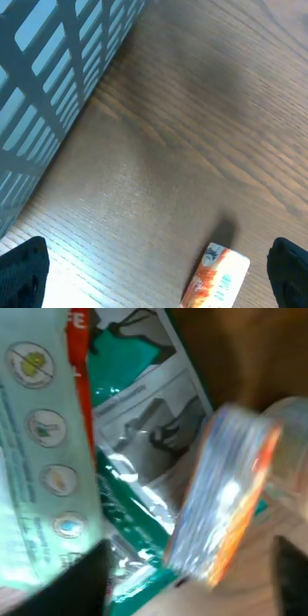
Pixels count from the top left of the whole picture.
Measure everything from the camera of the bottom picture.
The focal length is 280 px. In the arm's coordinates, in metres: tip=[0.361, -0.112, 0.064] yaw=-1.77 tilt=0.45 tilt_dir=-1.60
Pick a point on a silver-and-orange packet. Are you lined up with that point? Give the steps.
Silver-and-orange packet: pixel (222, 496)
Spot straight below the gripper: (139, 490)
Gap right in the image ≈ 0.024 m
Gap up in the image ≈ 0.011 m (measured in the arm's xy plane; from this camera angle, the point appears below the landing spot)
Image right, in the arm's axes = (cos(yaw), sin(yaw)) = (cos(-1.77), sin(-1.77)) = (-0.198, -0.980)
Image up, in the arm's axes = (-sin(yaw), cos(yaw)) = (0.980, -0.198)
Move = gap right * image right + gap up * image up = 0.024 * (-0.198, -0.980) + 0.011 * (0.980, -0.198) = (0.006, -0.026) m
Goal = tip + move = (0.361, -0.112) + (0.006, -0.026) = (0.367, -0.138) m
Distance to move = sqrt(0.006^2 + (-0.026)^2) = 0.027 m
Lined up (within 0.02 m)? 0.027 >= 0.02, so no
